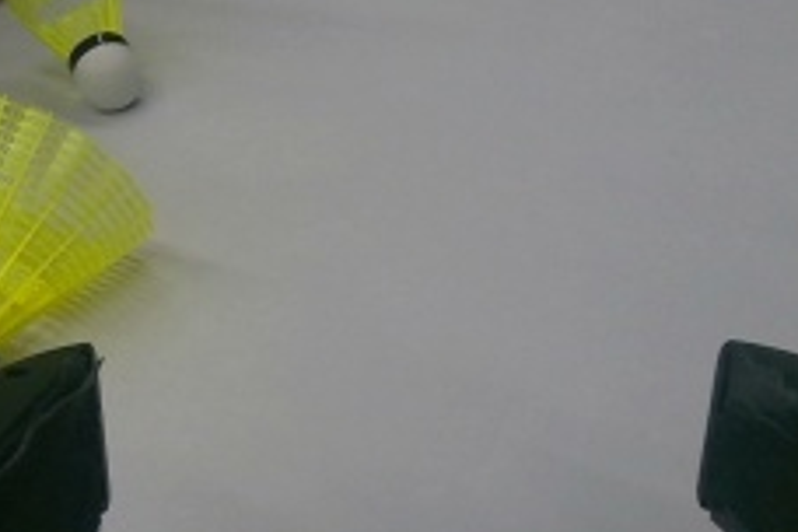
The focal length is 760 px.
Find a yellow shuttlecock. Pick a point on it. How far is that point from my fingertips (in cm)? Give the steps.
Where the fingertips would meet: at (397, 390), depth ~ 11.2 cm
Yellow shuttlecock: at (75, 22), depth ~ 30.6 cm
Ahead = object depth - fingertip depth = 30.6 - 11.2 = 19.4 cm
Right of the fingertips ~ -11.5 cm
Down from the fingertips ~ -13.5 cm
Straight-line distance = sqrt(ahead**2 + right**2 + down**2) = sqrt(19.4**2 + (-11.5)**2 + (-13.5)**2) = 26.3 cm
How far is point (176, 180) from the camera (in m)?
0.27
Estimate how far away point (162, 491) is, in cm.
17.4
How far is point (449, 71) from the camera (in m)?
0.30
